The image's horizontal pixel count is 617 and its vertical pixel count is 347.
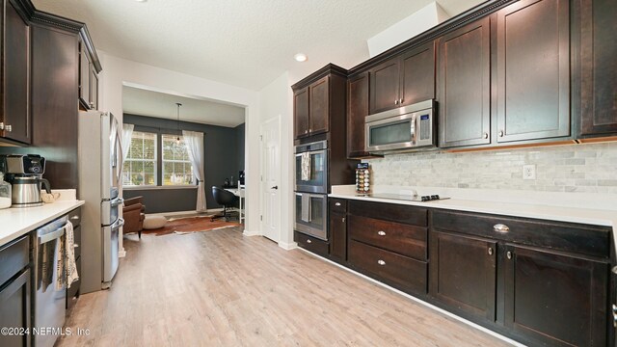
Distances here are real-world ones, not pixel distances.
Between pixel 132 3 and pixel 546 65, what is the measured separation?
3.45 metres

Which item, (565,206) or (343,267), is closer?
(565,206)

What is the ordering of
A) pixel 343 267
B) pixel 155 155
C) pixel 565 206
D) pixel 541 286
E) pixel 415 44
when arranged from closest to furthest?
pixel 541 286 < pixel 565 206 < pixel 415 44 < pixel 343 267 < pixel 155 155

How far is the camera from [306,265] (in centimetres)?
300

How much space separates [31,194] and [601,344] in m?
3.84

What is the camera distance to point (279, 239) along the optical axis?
3.89 m

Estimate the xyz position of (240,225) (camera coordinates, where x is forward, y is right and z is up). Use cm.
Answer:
(536, -150, -114)

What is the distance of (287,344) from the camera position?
160 cm

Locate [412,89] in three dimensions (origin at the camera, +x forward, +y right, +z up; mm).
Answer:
(2441, 1041, 847)

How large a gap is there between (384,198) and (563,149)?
138 centimetres

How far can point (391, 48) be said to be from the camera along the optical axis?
2.58 m

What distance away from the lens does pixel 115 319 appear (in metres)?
1.87

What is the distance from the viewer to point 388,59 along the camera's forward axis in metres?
2.66

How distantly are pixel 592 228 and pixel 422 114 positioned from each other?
1.38 m

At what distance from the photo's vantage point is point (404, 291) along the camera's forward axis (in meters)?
2.22

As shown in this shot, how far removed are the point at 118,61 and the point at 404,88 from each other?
3765 mm

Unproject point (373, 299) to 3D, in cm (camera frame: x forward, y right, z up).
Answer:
(217, 58, -112)

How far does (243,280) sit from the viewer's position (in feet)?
8.49

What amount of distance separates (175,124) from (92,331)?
606 centimetres

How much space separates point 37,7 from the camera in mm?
2369

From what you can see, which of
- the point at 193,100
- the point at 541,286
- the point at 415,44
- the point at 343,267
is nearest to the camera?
the point at 541,286

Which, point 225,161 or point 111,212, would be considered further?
point 225,161
